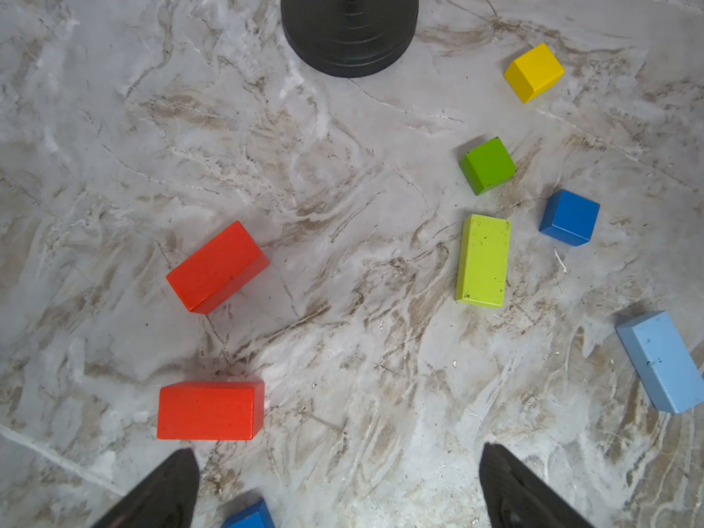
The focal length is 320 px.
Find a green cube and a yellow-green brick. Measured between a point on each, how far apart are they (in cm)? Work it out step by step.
Green cube: pixel (486, 164), depth ≈ 23.9 cm
Yellow-green brick: pixel (486, 231), depth ≈ 23.3 cm
Difference across the image ≈ 4.8 cm
Depth difference = 23.9 − 23.3 = 0.6 cm
Straight-line distance = √(difference across the image² + depth difference²) = √(4.8² + 0.6²) = 4.8 cm
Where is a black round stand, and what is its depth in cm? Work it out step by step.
Pixel: (348, 29)
Edges: (284, 33), (413, 33)
Apparent size = 413 − 284 = 129 px
Real size ≈ 10.5 cm
Distance = focal length × real size / apparent size = 320 × 10.5 / 129 = 26.0 cm
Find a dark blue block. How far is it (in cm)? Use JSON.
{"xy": [571, 211], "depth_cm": 23.5}
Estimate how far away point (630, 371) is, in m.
0.233
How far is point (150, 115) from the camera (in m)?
0.260
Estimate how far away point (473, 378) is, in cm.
23.3
